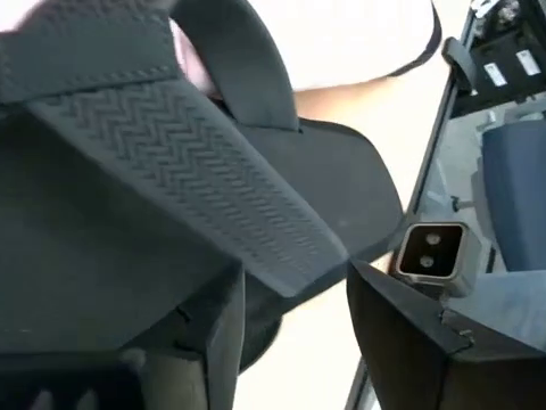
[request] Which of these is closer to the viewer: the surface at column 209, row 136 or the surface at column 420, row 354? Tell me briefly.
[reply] The surface at column 420, row 354 sits closer.
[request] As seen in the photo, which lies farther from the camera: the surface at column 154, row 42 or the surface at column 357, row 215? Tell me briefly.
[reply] The farther one is the surface at column 357, row 215.
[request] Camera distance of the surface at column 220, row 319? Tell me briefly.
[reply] 6.8 cm, roughly.
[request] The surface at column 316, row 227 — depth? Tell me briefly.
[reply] Close to 12.0 cm.
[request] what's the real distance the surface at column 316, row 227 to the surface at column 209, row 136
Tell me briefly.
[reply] About 4.9 cm apart.
